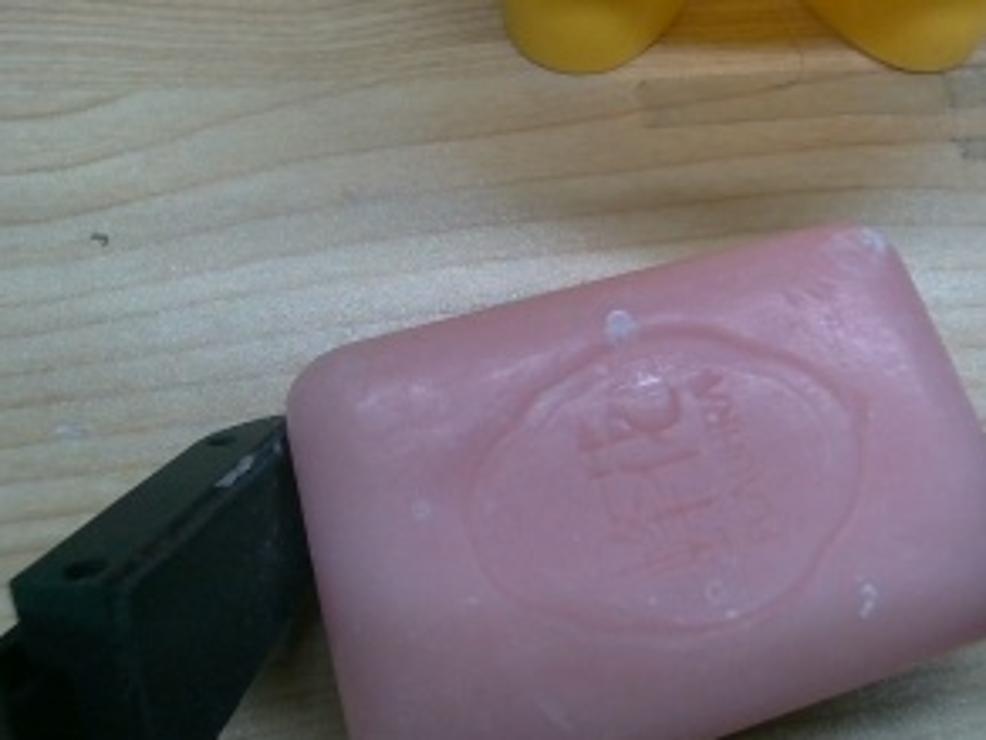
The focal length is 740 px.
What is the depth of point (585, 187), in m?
0.119
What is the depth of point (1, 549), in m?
0.097
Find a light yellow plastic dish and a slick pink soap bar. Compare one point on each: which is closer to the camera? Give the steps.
Light yellow plastic dish: pixel (575, 35), depth ≈ 11.9 cm
Slick pink soap bar: pixel (666, 522), depth ≈ 7.6 cm
Comparison: 7.6 < 11.9
Closer to the camera: slick pink soap bar
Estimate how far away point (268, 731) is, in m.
0.094
